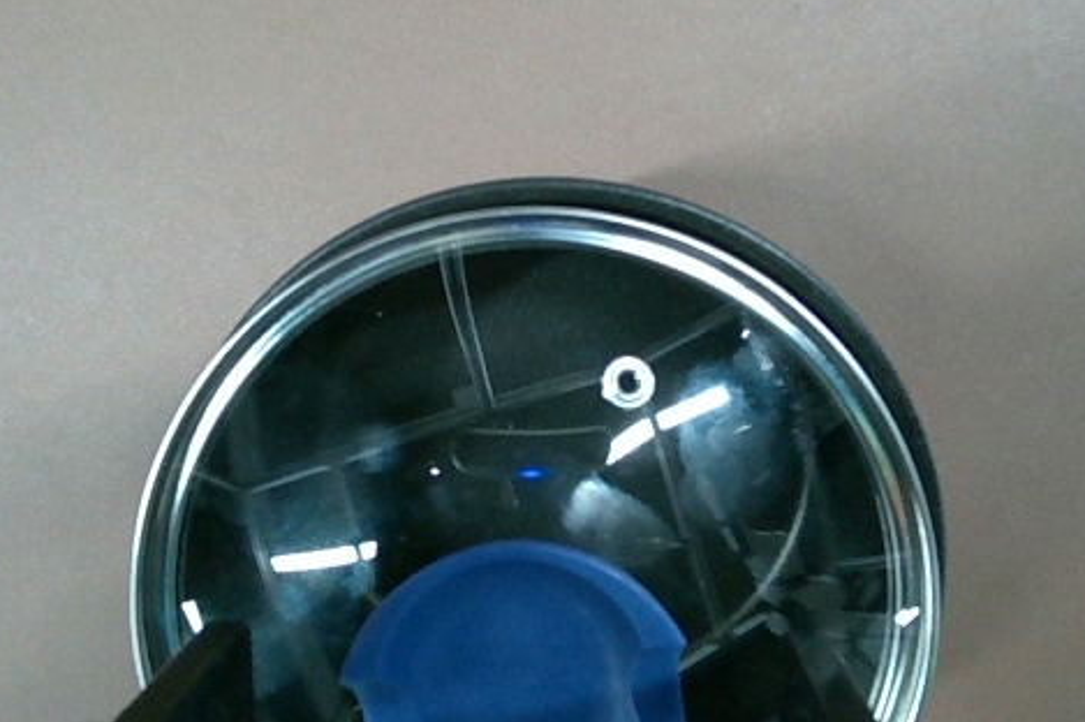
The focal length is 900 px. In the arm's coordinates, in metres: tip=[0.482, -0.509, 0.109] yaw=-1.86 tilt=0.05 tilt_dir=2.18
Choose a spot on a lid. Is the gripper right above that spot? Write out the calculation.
Lid: at (579, 366)
Going straight down, the gripper lands at: (517, 682)
Gap right in the image ≈ 0.012 m
Gap up in the image ≈ 0.052 m
Image right, in the arm's axes = (cos(yaw), sin(yaw)) = (cos(-1.86), sin(-1.86)) = (-0.285, -0.958)
Image up, in the arm's axes = (-sin(yaw), cos(yaw)) = (0.958, -0.285)
Move = gap right · image right + gap up · image up = 0.012 · (-0.285, -0.958) + 0.052 · (0.958, -0.285) = (0.046, -0.026) m
Target = tip + move = (0.482, -0.509) + (0.046, -0.026) = (0.528, -0.535) m
Distance to move = √(0.046² + (-0.026)²) = 0.053 m
Lined up (within 0.02 m)? 0.053 ≥ 0.02, so no
